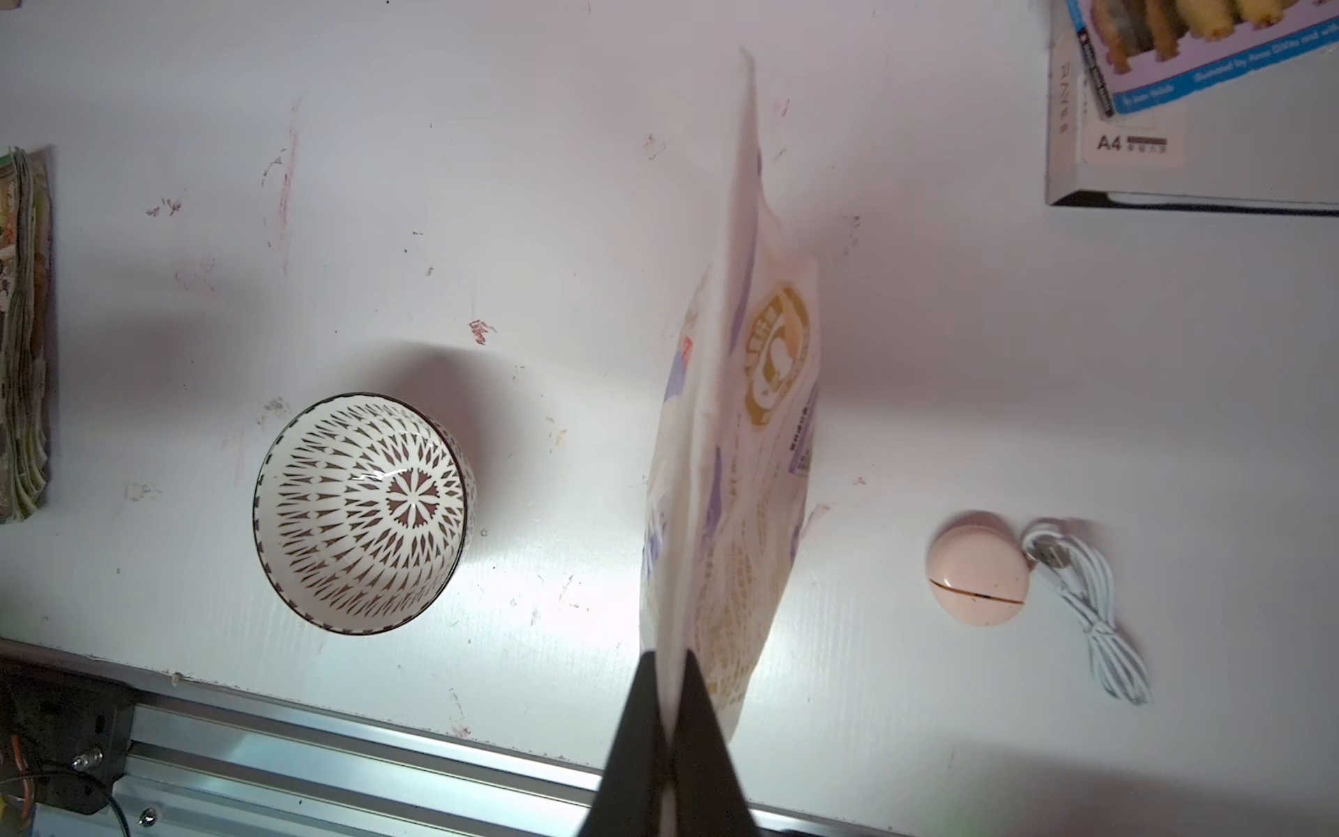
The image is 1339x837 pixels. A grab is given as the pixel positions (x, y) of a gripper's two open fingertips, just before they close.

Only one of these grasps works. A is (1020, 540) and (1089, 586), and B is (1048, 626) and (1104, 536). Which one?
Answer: B

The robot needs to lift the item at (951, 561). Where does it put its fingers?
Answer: [[1043, 614], [1082, 521]]

